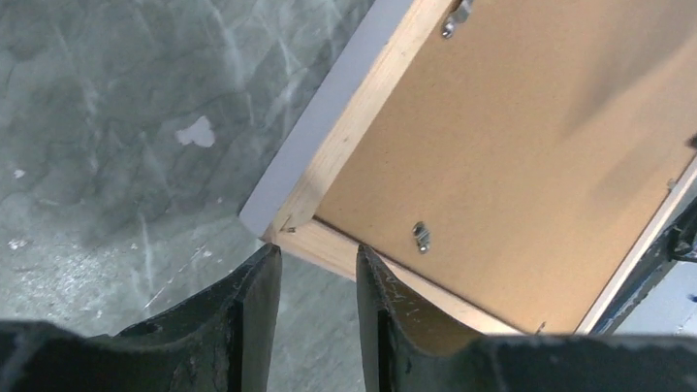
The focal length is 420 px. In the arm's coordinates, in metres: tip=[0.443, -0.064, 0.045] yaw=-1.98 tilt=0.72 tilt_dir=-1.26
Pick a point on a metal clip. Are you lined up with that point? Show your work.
Metal clip: pixel (457, 17)
Spot straight below the gripper: (297, 235)
Error right in the picture ≈ 0.082 m
Error up in the picture ≈ 0.076 m
Picture right, in the arm's axes = (cos(yaw), sin(yaw)) = (cos(-1.98), sin(-1.98)) = (-0.398, -0.917)
Picture up, in the arm's axes = (-sin(yaw), cos(yaw)) = (0.917, -0.398)
Move = error right × picture right + error up × picture up = 0.082 × (-0.398, -0.917) + 0.076 × (0.917, -0.398) = (0.037, -0.105) m
Target = tip + move = (0.443, -0.064) + (0.037, -0.105) = (0.480, -0.169) m
Distance to move = √(0.037² + (-0.105)²) = 0.111 m
Lined up (within 0.02 m)? 0.111 ≥ 0.02, so no
